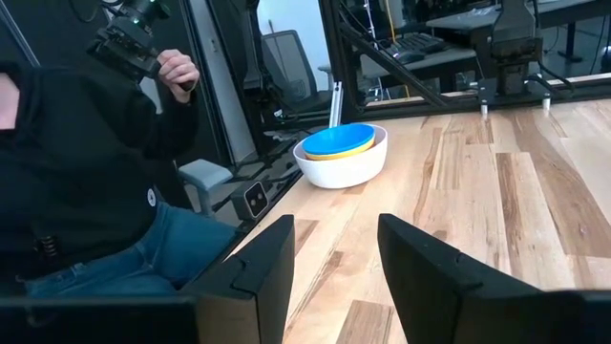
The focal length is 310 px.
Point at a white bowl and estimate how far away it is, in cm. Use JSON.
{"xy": [345, 172], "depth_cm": 48.3}
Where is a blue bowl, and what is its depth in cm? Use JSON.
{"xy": [340, 139], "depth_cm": 56.1}
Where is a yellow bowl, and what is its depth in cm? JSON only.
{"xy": [359, 149], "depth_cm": 46.6}
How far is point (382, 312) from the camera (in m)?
0.276
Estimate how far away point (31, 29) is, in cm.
123.1
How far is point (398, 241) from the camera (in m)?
0.086
